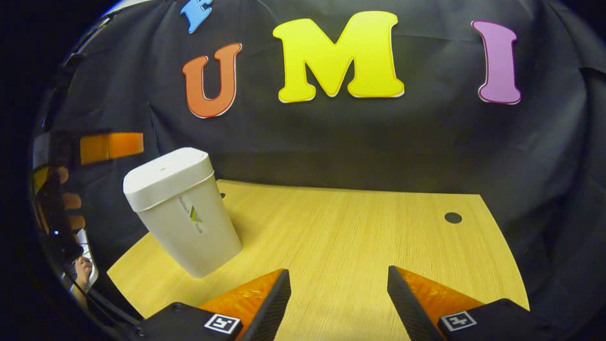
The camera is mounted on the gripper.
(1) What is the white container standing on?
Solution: On a light wooden tabletop
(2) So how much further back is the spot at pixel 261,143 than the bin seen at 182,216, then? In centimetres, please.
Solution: approx. 31.9 centimeters
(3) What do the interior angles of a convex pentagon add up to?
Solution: The interior angles of a convex pentagon add up to 540 degrees.
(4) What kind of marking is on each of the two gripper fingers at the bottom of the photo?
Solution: Each finger has a small square marker with a black-and-white pattern.
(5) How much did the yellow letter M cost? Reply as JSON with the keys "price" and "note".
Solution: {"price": null, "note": "The photo can't show what the letter cost."}
